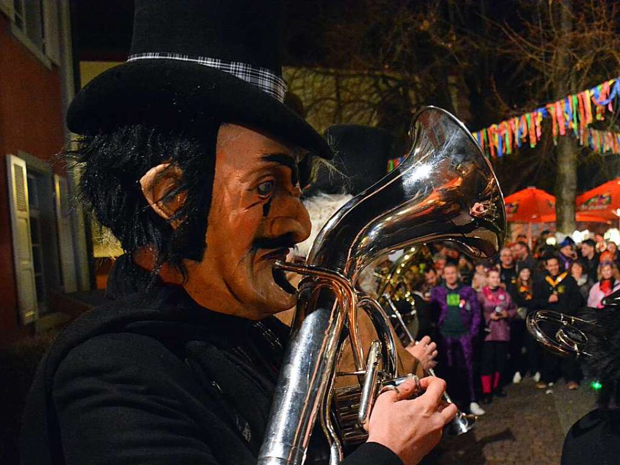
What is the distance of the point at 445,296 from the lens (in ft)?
19.0

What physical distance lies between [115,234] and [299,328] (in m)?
0.50

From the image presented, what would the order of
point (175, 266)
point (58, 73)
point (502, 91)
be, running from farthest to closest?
1. point (502, 91)
2. point (58, 73)
3. point (175, 266)

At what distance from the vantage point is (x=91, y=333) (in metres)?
1.12

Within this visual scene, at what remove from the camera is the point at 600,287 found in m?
6.04

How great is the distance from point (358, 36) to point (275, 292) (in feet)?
42.8

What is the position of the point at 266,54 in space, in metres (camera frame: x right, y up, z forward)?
(-0.10, 0.43, 1.30)

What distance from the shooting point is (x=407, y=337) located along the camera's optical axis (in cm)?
382

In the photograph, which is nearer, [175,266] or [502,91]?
[175,266]

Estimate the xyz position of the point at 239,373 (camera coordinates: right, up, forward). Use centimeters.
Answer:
(-16, -32, 123)

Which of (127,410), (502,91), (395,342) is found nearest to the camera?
(127,410)

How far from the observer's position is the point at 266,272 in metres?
1.29

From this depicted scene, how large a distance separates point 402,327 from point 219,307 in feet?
8.64

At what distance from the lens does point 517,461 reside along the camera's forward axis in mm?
4449

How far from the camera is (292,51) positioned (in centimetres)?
1348

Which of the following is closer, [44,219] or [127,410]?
[127,410]

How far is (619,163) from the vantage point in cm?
1172

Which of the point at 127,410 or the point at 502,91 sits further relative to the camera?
the point at 502,91

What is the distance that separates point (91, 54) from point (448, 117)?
607 centimetres

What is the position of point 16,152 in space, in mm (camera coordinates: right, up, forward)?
(-2196, 599, 4043)

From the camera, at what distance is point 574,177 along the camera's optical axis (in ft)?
36.4

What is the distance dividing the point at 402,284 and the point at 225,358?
361 centimetres

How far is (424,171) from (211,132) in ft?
2.23
